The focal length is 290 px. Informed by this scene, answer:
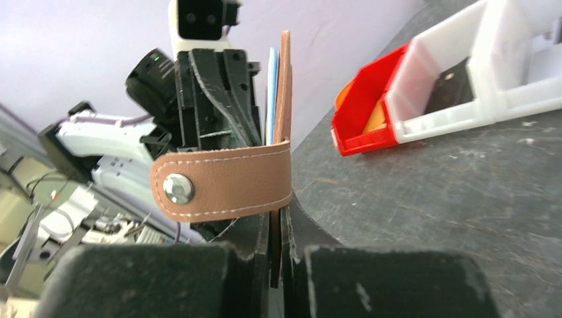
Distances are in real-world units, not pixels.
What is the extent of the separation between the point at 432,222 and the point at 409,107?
17.4 cm

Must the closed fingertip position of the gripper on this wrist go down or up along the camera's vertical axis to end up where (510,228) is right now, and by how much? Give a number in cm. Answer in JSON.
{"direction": "down", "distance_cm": 4.3}

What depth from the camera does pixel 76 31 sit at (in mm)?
671

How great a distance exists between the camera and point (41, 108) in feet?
2.31

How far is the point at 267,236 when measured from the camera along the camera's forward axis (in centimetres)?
8.7

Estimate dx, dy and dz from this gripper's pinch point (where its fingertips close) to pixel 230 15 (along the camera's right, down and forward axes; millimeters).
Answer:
(-44, -152, 117)

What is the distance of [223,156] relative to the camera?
8.6 cm

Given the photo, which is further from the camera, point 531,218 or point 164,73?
point 164,73

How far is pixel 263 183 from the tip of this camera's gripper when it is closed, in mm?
58

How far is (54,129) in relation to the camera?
442mm

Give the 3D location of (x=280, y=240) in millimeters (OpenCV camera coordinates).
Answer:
(0, 27, 97)

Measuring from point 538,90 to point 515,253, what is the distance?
151 millimetres

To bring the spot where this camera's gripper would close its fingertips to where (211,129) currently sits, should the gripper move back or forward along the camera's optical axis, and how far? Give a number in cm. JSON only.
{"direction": "forward", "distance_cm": 9.9}

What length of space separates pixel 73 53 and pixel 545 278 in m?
0.90

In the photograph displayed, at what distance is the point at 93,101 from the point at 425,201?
0.77m

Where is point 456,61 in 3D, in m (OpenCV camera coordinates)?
(0.271, -0.150, 0.434)

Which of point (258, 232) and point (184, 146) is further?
point (184, 146)

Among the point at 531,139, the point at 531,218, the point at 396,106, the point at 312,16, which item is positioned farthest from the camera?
the point at 312,16

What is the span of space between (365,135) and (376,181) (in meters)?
0.07

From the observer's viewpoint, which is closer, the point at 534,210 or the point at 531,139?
the point at 534,210

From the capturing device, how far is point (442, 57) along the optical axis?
17.39 inches

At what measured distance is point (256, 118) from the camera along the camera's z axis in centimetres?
27.2

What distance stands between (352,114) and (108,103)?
1.993ft

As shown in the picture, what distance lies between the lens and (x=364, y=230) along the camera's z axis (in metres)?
0.38

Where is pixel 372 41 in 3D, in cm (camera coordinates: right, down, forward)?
(26.2, -33.6, 80.8)

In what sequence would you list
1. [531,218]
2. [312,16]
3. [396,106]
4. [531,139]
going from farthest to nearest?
[312,16], [396,106], [531,139], [531,218]

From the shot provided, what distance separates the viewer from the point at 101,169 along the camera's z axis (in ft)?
1.61
